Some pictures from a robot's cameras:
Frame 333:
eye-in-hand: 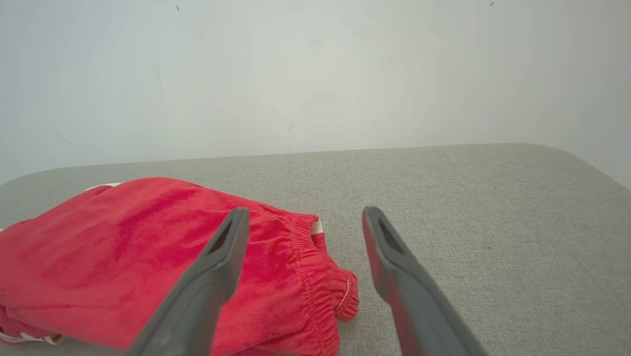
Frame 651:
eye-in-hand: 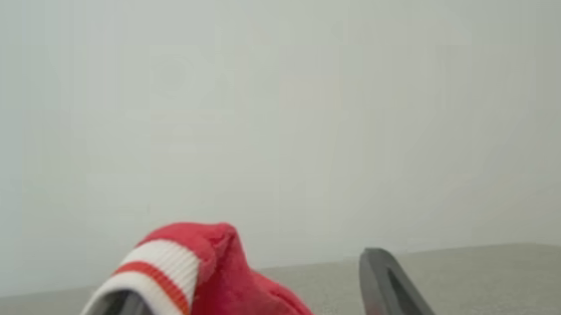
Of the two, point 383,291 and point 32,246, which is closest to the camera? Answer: point 383,291
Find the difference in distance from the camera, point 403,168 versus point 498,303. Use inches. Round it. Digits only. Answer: 9
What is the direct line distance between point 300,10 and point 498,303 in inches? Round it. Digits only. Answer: 15
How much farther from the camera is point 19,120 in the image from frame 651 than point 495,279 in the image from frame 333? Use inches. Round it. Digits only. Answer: 16
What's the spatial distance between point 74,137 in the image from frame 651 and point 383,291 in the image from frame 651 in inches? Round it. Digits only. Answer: 23
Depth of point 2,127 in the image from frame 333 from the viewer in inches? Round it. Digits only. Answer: 27
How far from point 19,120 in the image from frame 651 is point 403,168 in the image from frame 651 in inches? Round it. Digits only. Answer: 19
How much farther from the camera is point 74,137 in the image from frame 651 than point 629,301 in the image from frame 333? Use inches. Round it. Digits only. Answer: 17
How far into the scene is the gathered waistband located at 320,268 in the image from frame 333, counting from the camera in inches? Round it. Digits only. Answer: 7
